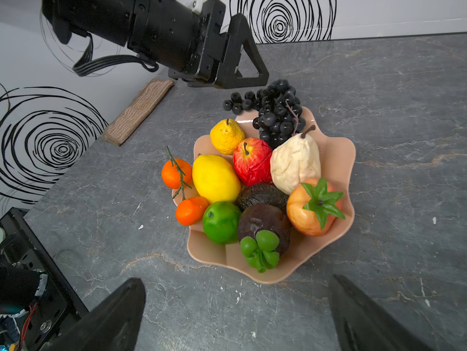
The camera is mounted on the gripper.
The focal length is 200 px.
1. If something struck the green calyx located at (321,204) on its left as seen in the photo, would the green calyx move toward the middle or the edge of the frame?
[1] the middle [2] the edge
2
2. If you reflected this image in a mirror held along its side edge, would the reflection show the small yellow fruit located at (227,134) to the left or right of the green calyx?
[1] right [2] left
1
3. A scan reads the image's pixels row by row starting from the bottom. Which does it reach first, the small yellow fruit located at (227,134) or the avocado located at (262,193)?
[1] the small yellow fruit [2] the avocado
2
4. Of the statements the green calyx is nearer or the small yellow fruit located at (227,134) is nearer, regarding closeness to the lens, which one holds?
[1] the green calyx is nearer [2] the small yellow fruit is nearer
1
